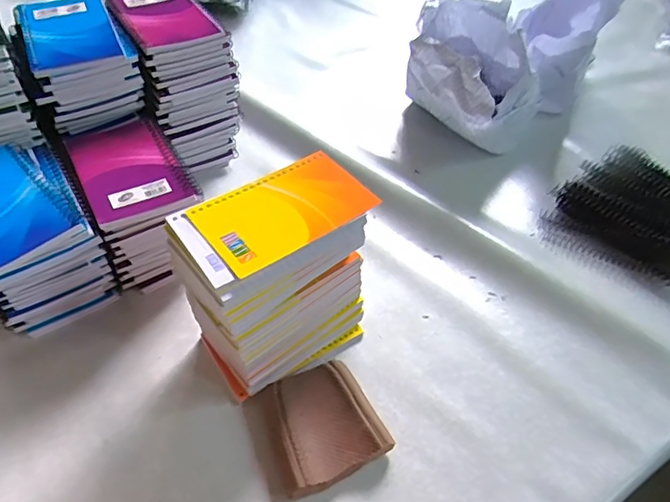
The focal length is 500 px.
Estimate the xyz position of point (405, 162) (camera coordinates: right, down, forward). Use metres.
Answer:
(0.091, -0.114, 0.647)

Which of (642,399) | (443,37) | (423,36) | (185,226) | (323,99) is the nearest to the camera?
(185,226)

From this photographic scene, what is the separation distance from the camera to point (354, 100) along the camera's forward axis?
0.808 metres

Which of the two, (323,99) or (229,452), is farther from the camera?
(323,99)

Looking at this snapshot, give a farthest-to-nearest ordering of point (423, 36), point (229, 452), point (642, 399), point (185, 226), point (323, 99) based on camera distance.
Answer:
point (323, 99)
point (423, 36)
point (642, 399)
point (229, 452)
point (185, 226)

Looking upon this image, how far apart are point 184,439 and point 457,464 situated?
0.725 ft

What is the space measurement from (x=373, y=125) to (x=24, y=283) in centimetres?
51.5

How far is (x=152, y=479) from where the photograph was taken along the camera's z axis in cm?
38.9

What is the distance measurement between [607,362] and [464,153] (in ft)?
1.128

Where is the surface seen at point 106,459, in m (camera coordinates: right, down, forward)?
(-0.179, 0.164, 0.397)

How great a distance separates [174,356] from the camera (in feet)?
1.497

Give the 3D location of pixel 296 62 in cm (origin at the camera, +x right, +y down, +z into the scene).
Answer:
(-6.5, -32.2, 85.7)

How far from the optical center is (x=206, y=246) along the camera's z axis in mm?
355

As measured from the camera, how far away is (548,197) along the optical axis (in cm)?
60.0

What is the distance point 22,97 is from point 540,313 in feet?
1.742

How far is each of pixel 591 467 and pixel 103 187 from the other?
469mm

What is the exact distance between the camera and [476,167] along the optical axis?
0.707 meters

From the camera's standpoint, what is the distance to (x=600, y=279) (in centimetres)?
53.2

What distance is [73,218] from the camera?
0.404 metres

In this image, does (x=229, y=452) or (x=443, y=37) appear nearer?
(x=229, y=452)

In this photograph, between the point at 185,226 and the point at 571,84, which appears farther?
the point at 571,84

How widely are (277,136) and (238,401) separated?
1.189ft

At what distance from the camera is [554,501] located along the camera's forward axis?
15.25 inches
